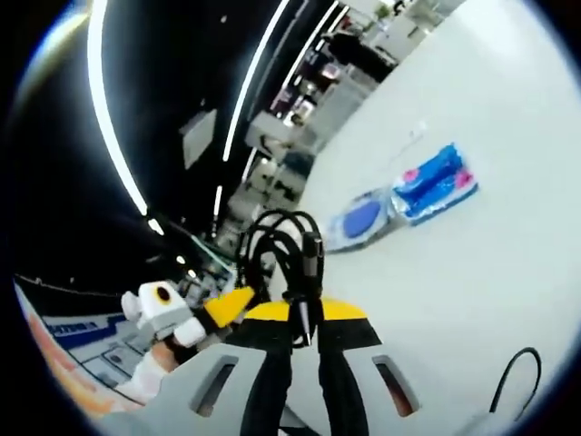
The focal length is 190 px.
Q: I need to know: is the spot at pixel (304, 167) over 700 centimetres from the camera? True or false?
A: false
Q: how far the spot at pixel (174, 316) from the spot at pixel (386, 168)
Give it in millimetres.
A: 472 millimetres
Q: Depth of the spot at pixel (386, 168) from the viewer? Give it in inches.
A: 15.7 inches
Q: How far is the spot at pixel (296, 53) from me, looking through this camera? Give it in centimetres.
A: 389.2 centimetres
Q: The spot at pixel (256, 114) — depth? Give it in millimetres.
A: 4420 millimetres
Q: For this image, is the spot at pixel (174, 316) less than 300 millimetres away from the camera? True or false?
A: true
